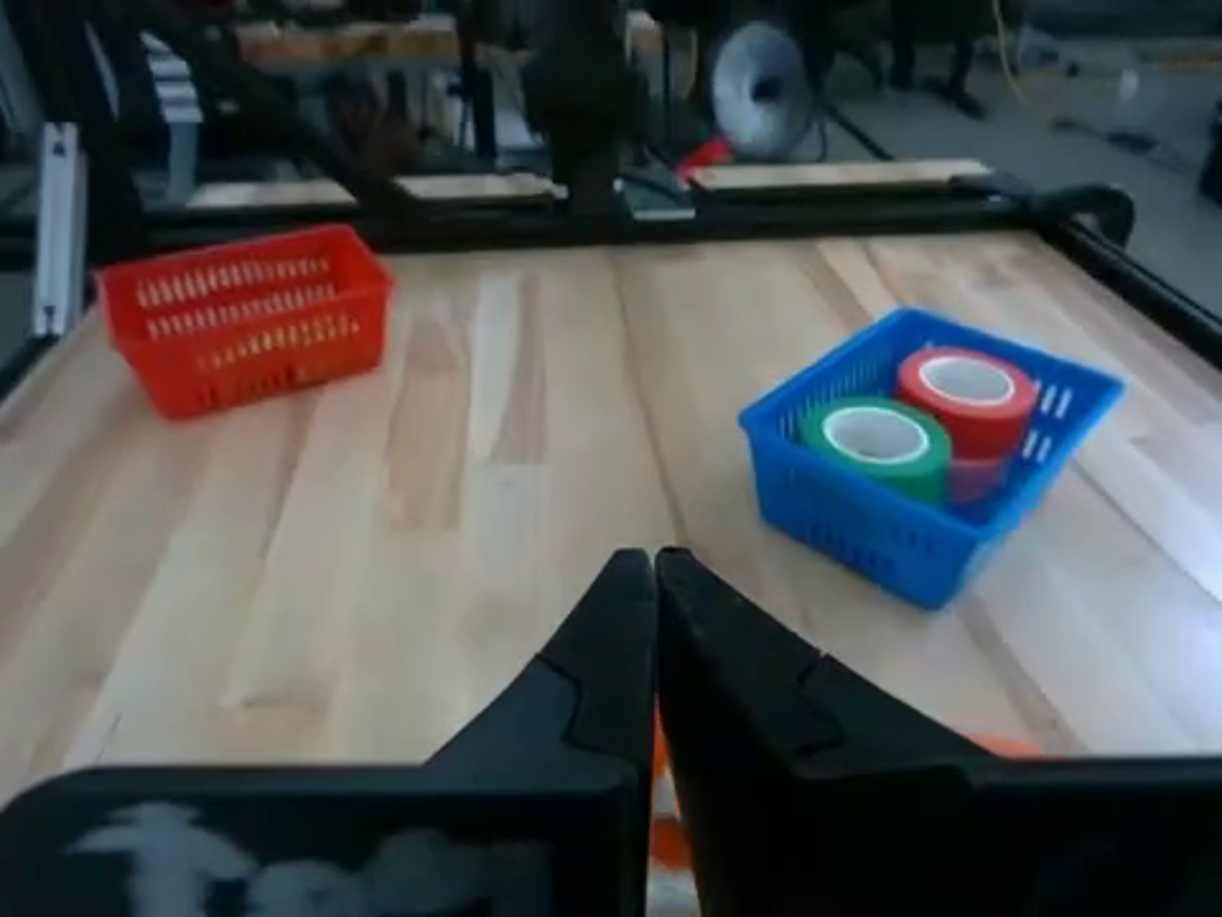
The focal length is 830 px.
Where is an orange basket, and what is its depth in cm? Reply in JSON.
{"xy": [245, 319], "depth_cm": 44.9}
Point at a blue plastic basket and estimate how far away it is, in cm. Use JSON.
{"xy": [917, 546], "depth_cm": 32.6}
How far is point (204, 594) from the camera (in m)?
0.356
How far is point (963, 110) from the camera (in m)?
4.251
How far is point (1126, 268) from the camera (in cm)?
58.3
